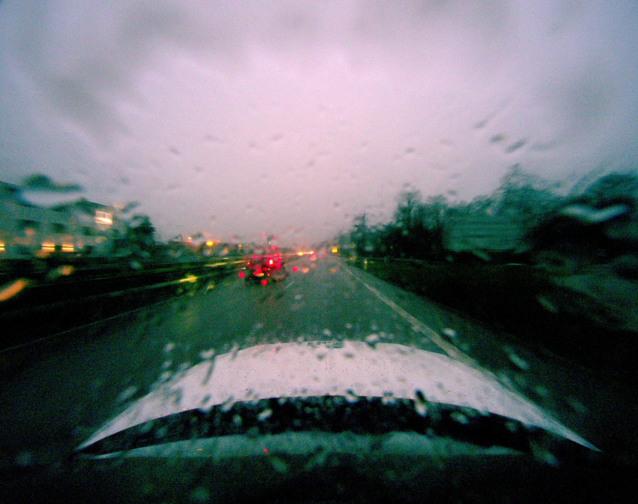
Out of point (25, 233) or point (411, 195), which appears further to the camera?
point (25, 233)

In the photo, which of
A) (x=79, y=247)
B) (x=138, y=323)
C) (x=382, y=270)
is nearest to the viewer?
(x=138, y=323)

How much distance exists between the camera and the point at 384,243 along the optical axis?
137 feet

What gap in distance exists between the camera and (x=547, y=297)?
3450 mm

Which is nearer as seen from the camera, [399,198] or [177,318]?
[177,318]

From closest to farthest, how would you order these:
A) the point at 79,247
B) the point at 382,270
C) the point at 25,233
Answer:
1. the point at 382,270
2. the point at 25,233
3. the point at 79,247

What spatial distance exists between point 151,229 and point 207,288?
5011 centimetres

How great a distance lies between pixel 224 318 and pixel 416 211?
8508 mm

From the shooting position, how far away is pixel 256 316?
5.79 m

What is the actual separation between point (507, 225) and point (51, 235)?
161 feet

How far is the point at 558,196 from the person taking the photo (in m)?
8.73

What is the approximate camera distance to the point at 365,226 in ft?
108

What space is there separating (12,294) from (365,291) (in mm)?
30469

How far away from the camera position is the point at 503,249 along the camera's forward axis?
9.51 metres

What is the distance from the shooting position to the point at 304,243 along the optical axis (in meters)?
67.8

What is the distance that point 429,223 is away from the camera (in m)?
10.2

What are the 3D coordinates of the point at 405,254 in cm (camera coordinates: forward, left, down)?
(1068, -368, 15)

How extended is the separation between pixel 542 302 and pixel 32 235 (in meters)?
47.3

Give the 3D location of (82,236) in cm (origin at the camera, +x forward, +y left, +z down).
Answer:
(3603, 3639, -206)

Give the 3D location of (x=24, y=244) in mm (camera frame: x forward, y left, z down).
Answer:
(28887, 36186, -762)

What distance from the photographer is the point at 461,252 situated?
1175 centimetres

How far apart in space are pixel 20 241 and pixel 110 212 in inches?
524

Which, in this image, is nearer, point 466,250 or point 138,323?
point 138,323
